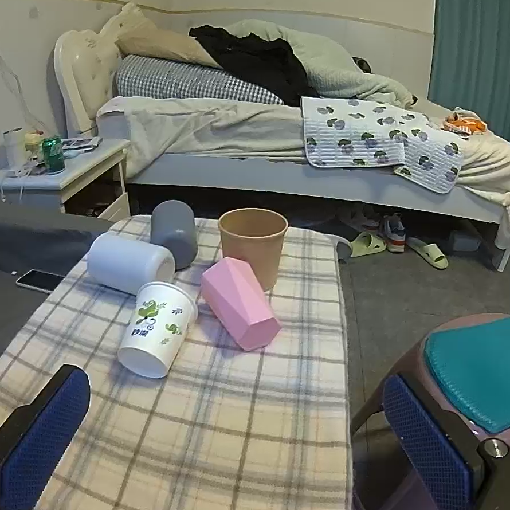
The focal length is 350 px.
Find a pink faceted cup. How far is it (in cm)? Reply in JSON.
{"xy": [240, 304], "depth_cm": 36.8}
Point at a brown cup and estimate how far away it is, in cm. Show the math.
Position in the image: (253, 245)
Edges: (220, 239), (281, 253)
Apparent size = sqrt((281 - 220)^2 + (253 - 239)^2) = 63 px
Actual size: about 7.8 cm
Depth = focal length * actual size / apparent size = 350 * 7.8 / 63 = 43.3 cm
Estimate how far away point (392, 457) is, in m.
0.733
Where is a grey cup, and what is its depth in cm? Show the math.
Position in the image: (173, 232)
Edges: (149, 236), (196, 234)
Apparent size = sqrt((196 - 149)^2 + (236 - 234)^2) = 47 px
Actual size: about 6.6 cm
Depth = focal length * actual size / apparent size = 350 * 6.6 / 47 = 49.1 cm
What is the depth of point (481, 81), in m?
2.107
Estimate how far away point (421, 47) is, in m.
2.090
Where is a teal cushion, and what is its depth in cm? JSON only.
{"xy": [499, 387], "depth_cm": 36.3}
